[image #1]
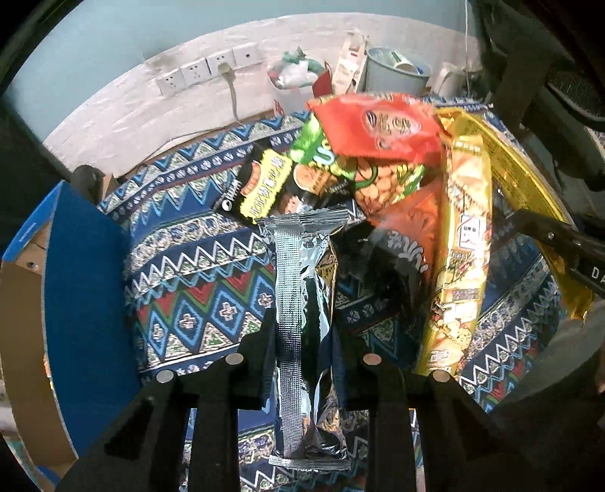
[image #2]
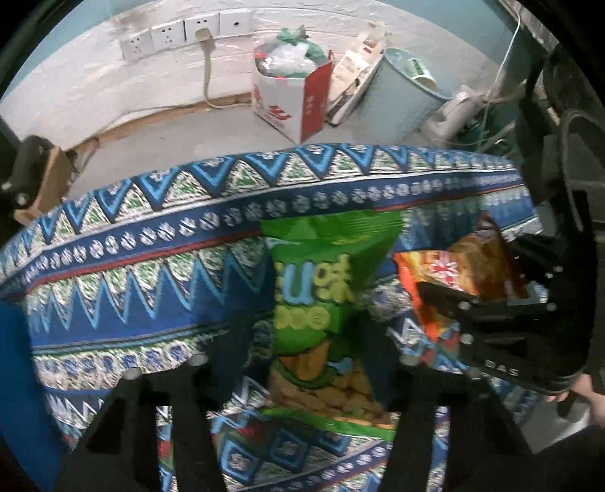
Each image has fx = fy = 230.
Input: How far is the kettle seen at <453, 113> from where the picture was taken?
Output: approx. 629 mm
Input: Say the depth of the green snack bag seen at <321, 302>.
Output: approx. 94 mm
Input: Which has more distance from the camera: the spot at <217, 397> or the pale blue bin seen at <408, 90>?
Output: the pale blue bin seen at <408, 90>
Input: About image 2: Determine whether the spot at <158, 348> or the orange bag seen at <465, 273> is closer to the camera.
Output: the spot at <158, 348>
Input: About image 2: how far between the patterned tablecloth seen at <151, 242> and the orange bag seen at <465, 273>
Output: approx. 211 mm
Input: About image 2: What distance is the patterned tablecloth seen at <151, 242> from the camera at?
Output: approx. 121 mm
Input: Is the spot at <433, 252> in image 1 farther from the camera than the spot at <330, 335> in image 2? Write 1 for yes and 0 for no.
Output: 1
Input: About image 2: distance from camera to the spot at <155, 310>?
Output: approx. 119 mm
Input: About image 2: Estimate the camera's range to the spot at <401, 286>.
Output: approx. 165 mm
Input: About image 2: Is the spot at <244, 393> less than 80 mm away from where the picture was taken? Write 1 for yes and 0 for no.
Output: 0
